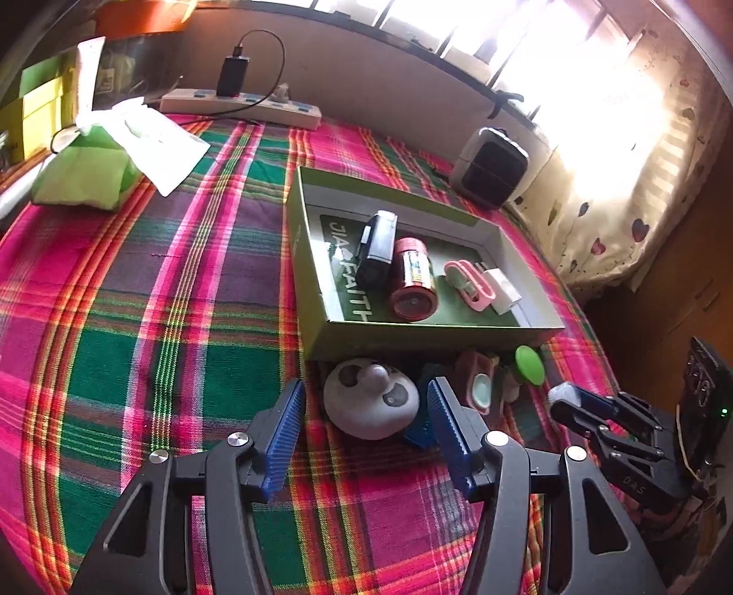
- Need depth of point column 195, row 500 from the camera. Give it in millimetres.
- It's about 79mm away.
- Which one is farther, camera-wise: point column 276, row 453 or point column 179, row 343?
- I'd go with point column 179, row 343.
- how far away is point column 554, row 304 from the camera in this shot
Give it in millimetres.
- I'd say 344mm.
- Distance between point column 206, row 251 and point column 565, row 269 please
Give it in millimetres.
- Roughly 710mm in a straight line.
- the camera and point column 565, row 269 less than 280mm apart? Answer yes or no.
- No.
